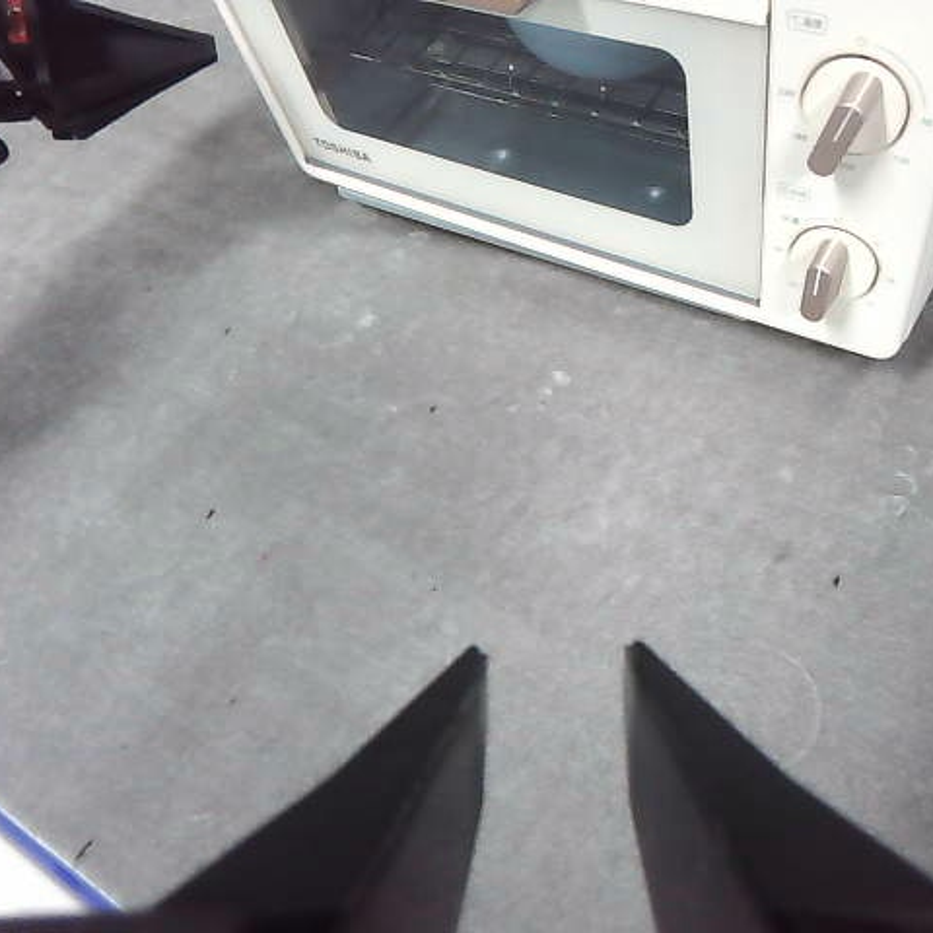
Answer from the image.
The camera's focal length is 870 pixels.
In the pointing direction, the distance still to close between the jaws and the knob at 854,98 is 20.0 centimetres.
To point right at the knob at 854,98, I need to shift 9.6 centimetres to the right and 7.9 centimetres up.
